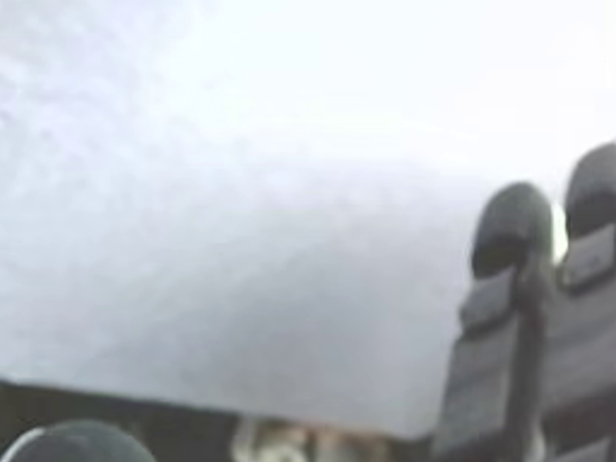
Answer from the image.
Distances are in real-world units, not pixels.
direct distance the spot at pixel <145, 232>–the spot at pixel <8, 321>:
3.1 in
z offset the spot at pixel <145, 232> from the spot at pixel <465, 22>:
2.3 in
the spot at pixel <37, 232> camera depth:
13.5 in
the spot at pixel <465, 22> to the spot at pixel <42, 299> straight line:
8.5 in
excess range of the spot at pixel <8, 321> relative to the spot at pixel <352, 102>:
2.5 in
the spot at pixel <42, 299> z distance from camera:
15.3 in
camera-to-spot at pixel <46, 268> distance:
14.5 in
